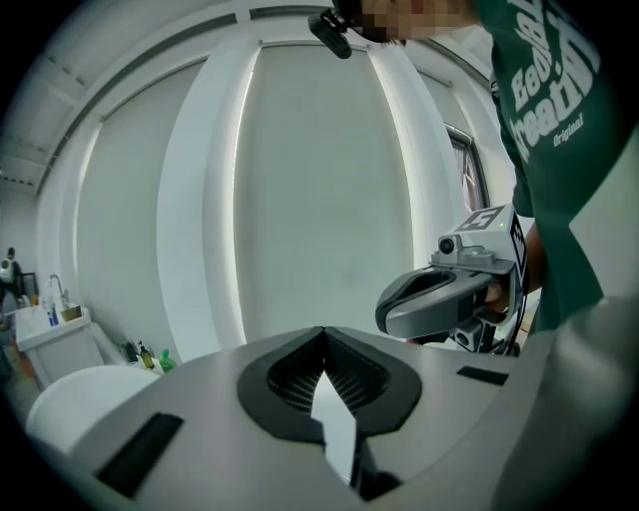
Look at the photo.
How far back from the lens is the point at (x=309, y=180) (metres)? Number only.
0.548
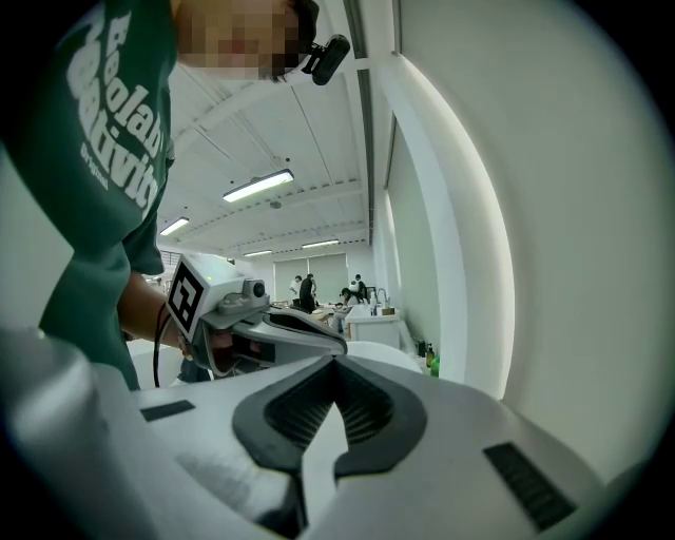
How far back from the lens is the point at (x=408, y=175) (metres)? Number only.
1.130
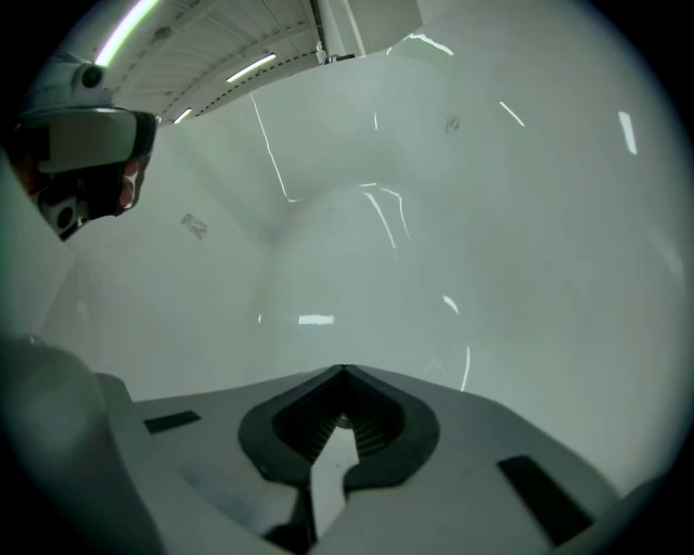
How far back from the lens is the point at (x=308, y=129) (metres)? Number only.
0.450
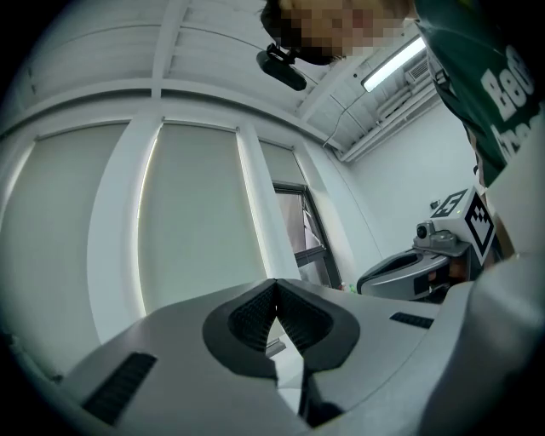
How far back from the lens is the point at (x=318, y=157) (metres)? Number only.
1.561
